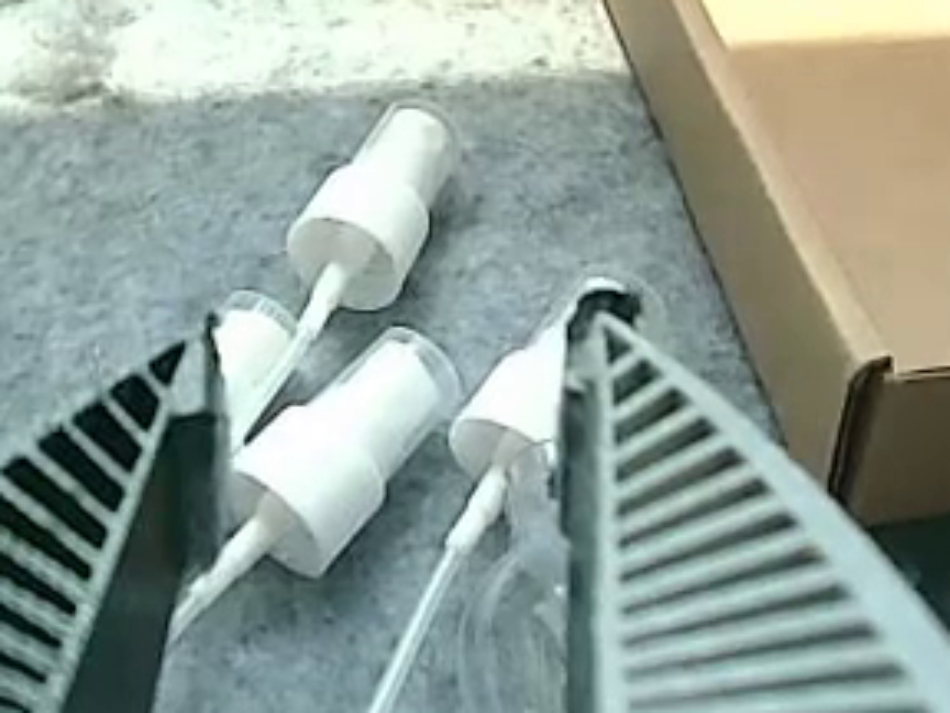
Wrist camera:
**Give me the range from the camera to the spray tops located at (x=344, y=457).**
237 mm

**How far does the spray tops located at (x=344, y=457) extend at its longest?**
43 mm

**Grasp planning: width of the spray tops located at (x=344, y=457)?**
19 mm

